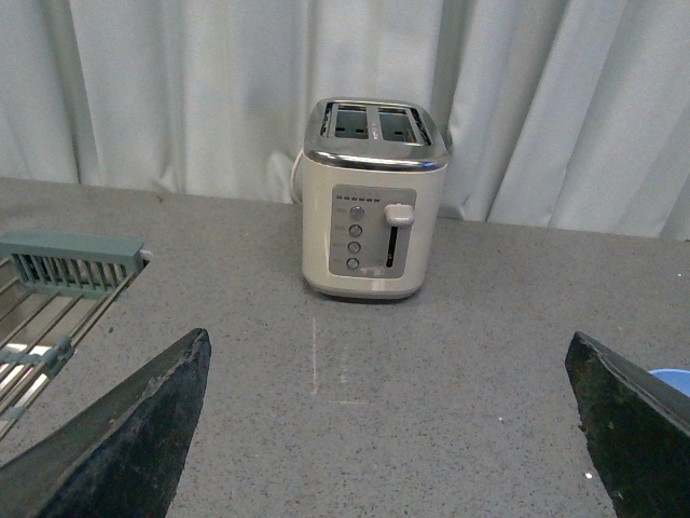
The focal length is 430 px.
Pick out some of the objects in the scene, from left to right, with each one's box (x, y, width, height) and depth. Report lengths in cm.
1. white curtain: [0, 0, 690, 238]; 59.6 cm
2. gray dish rack: [0, 230, 144, 210]; 60.7 cm
3. cream toaster: [302, 98, 145, 201]; 42.1 cm

